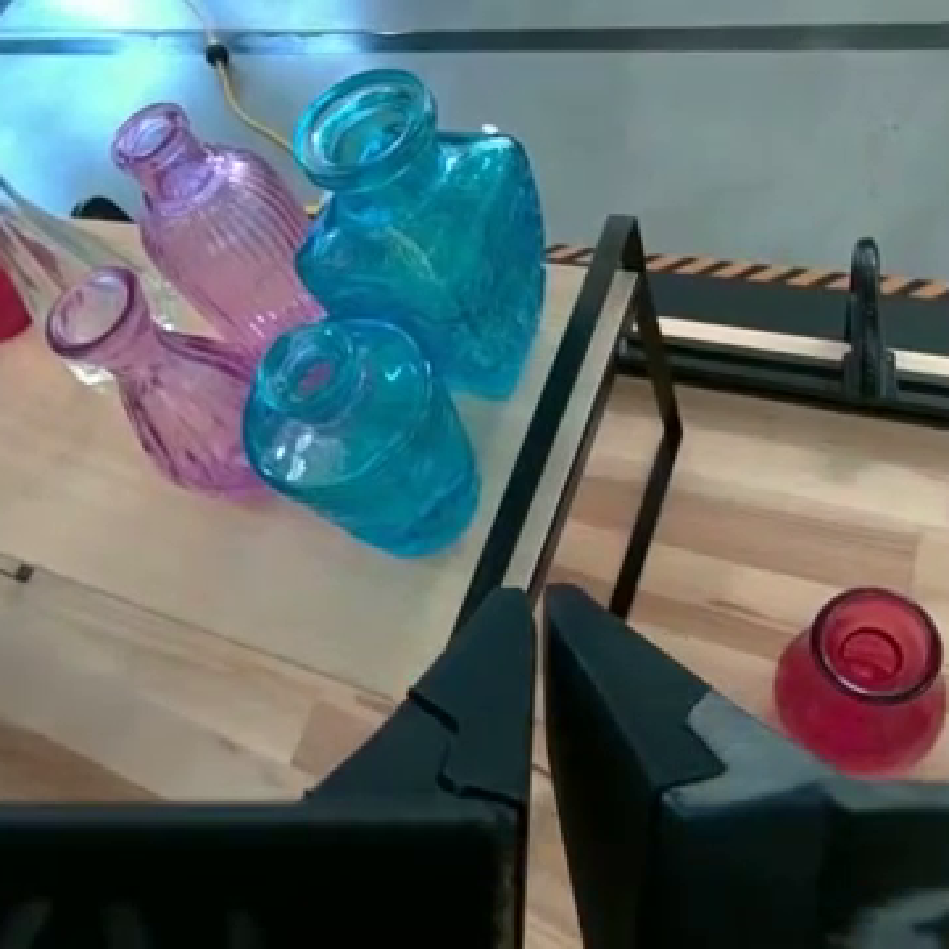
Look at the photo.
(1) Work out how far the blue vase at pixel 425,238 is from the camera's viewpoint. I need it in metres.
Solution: about 0.271 metres
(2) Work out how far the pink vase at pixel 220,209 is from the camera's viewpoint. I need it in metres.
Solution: about 0.313 metres
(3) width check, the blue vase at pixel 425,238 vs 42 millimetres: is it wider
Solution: yes
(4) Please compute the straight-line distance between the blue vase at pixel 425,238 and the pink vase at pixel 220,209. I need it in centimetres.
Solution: about 9.0 centimetres
